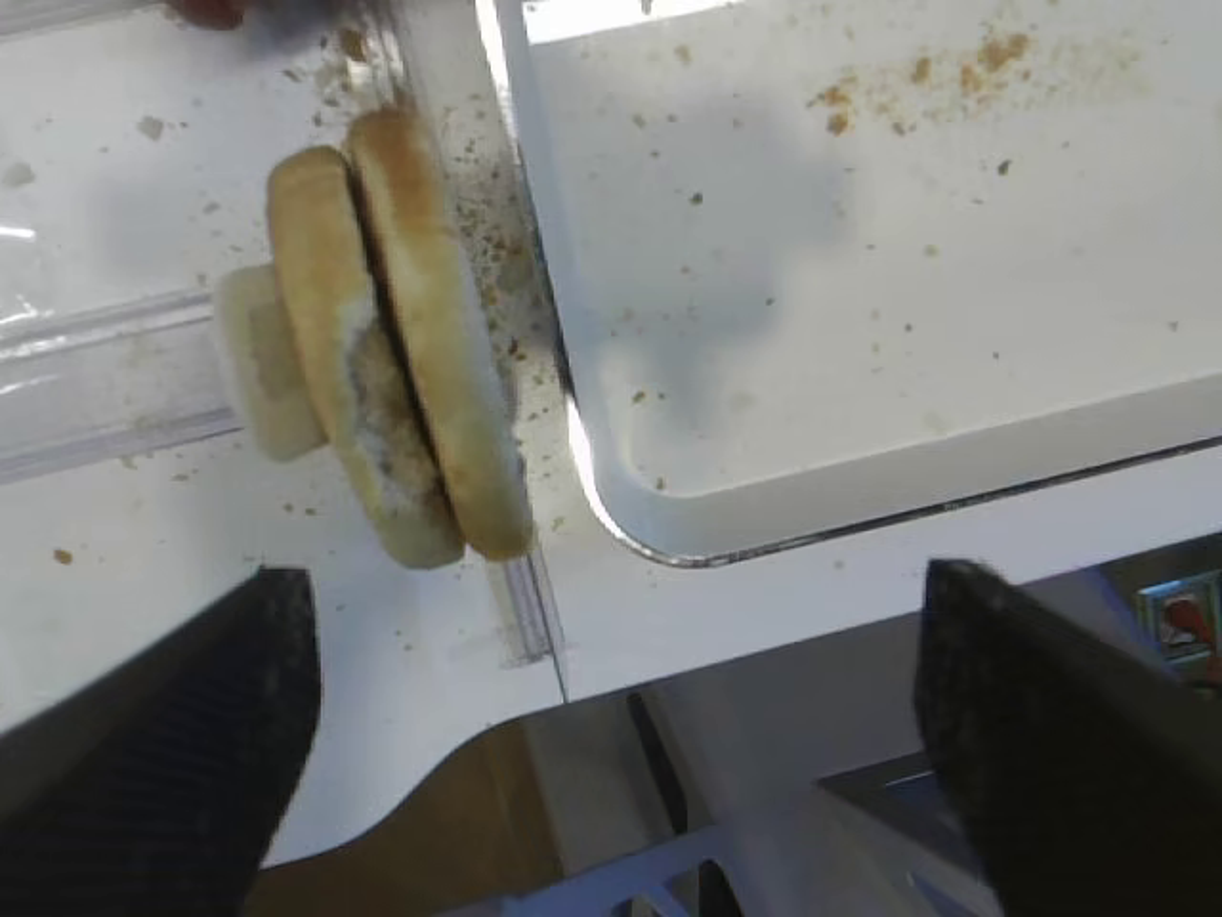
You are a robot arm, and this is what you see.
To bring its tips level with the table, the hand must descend 13.2 centimeters.
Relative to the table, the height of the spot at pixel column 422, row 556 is 7.6 centimeters.
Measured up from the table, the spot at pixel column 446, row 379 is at 9.3 centimeters.
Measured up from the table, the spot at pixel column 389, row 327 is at 8.6 centimeters.
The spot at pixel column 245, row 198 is 0.0 centimeters above the table.
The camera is 24.4 centimeters above the table.
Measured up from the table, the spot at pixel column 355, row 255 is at 8.6 centimeters.
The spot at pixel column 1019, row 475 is 2.2 centimeters above the table.
